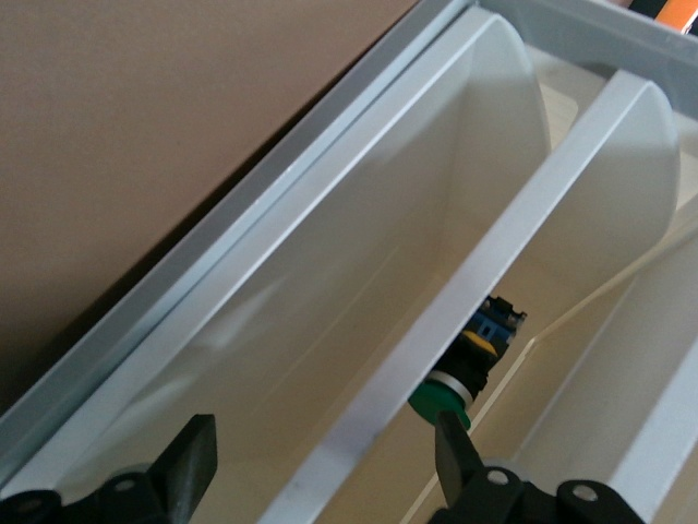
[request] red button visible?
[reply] No
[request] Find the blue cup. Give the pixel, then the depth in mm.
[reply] I can't answer that: there isn't a blue cup in the photo.
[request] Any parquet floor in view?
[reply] No
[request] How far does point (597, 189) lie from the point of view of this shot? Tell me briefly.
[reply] I'd estimate 215 mm.
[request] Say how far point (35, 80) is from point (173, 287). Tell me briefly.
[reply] Somewhere around 70 mm.
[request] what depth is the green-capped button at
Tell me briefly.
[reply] It's 220 mm away.
